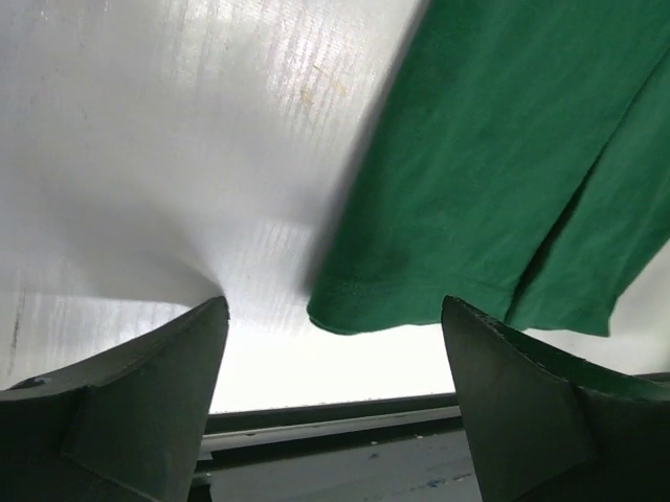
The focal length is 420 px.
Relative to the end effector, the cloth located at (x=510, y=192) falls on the right.
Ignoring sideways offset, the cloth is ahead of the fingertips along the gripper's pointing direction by 5.5 centimetres.
